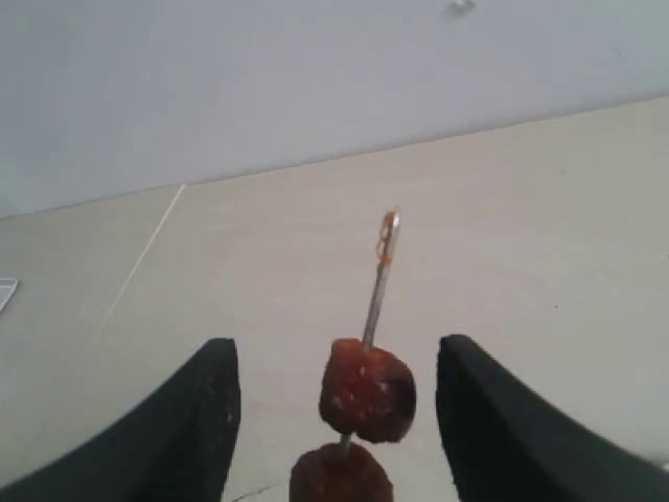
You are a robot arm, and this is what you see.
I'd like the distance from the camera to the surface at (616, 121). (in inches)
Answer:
15.9 in.
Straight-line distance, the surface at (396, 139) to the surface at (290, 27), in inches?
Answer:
6.2 in.
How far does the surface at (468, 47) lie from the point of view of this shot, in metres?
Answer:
0.417 m.
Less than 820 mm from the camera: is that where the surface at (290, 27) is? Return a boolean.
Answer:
True
